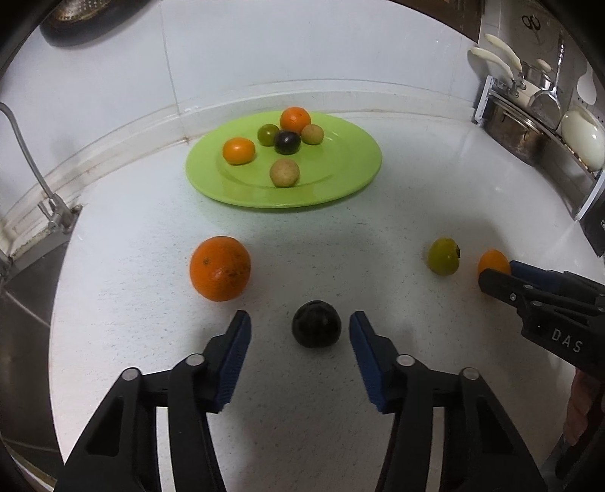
[request] Could a parallel gripper set to 0.041m close around the dark round fruit at column 316, row 324? (Y/N)
[reply] Y
[request] Can you tell me which is farther away, the yellow-orange fruit at column 492, row 262 or the green plate at column 341, row 182?
[reply] green plate
[request] For this image, determine the depth of the dark round fruit at column 316, row 324. I need it in m. Just the number.
[reply] 0.118
[request] From where this photo was taken, how far away is the large orange at column 220, row 267? I need it in m. Just the number.
[reply] 0.127
[request] What is the depth value of the green tomato-like fruit at column 443, row 256? I need it in m. Just the number.
[reply] 0.145
